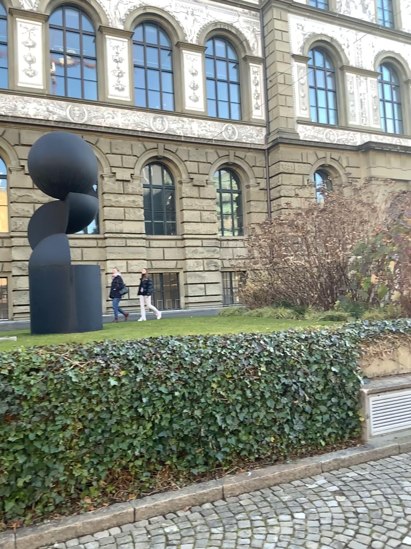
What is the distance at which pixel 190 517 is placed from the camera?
3.30m

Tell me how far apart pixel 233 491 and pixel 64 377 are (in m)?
1.62

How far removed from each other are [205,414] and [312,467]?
1081 mm

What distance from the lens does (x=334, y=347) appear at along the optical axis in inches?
185

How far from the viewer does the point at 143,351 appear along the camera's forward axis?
3.94 m

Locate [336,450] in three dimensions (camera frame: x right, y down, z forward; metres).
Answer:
(1.26, 1.74, 4.37)

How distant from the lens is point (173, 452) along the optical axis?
380cm

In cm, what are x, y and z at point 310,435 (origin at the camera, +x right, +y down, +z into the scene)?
(102, 160, 438)

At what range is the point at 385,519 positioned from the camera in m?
3.19

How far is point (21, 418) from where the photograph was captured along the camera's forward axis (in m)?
3.33

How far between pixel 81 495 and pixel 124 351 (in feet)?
3.69

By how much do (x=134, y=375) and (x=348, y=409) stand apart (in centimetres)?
228

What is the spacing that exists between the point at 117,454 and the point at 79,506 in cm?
44

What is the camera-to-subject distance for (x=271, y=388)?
430 cm

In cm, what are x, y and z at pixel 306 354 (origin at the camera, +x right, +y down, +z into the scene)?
(102, 86, 459)

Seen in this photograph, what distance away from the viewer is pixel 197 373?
403 cm

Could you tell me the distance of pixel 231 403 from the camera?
13.5 ft
